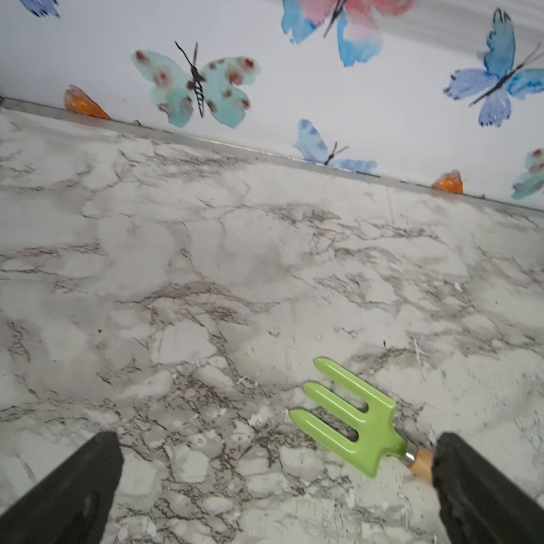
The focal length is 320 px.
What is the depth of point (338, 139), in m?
0.447
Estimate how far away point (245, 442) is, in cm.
27.8
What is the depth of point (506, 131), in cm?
42.8
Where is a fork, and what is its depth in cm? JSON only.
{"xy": [354, 422], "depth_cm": 29.8}
